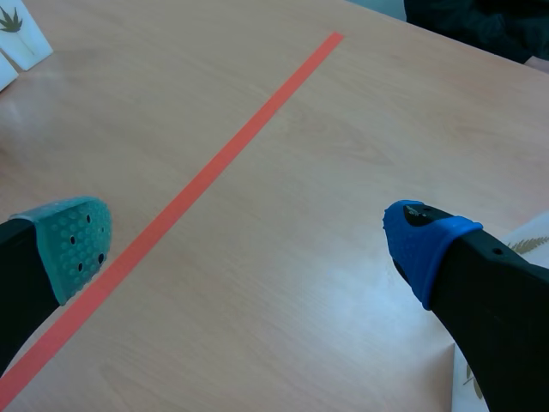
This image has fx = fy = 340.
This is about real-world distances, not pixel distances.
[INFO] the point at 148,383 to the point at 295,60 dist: 42.6 cm
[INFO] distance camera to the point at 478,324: 7.5 cm
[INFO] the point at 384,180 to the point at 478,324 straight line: 31.9 cm
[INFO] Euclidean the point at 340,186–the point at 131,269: 22.8 cm
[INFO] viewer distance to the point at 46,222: 8.2 cm
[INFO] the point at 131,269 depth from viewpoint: 31.2 cm
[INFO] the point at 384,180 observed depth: 38.0 cm
